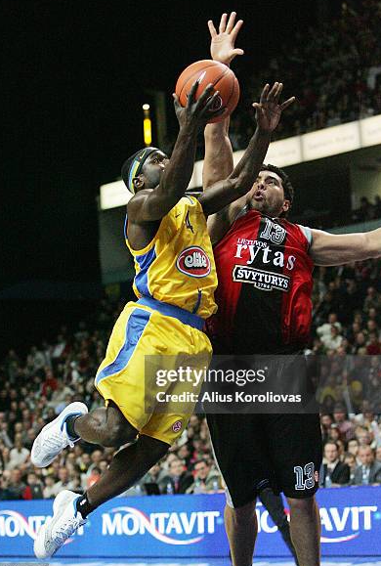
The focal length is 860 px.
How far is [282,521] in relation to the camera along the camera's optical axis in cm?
629

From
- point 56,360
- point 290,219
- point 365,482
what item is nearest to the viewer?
point 365,482

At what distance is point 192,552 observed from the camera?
891 cm

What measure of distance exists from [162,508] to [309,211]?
225 inches

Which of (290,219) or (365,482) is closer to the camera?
(365,482)

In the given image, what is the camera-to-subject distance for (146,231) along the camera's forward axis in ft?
14.8

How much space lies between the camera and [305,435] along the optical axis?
4508mm

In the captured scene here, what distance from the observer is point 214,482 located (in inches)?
393

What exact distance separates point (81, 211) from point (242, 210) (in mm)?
13827

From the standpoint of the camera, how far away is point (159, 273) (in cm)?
448

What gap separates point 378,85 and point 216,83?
9877 millimetres

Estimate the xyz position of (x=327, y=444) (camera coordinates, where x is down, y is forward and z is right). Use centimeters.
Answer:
(175, 934, 149)

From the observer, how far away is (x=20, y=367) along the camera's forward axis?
58.1 ft

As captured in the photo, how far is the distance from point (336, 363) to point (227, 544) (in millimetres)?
3597

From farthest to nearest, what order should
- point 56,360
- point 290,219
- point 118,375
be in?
point 56,360, point 290,219, point 118,375

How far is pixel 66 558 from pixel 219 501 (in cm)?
218

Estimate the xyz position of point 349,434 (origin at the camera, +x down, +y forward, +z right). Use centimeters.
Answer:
(176, 995, 184)

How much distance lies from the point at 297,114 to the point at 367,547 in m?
8.83

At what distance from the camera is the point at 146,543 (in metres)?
9.31

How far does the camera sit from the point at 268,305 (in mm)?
4708

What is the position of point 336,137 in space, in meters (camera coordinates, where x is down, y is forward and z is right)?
(-2.37, 13.95, 2.37)

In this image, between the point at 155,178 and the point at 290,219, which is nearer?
the point at 155,178

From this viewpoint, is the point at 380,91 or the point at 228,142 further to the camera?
the point at 380,91
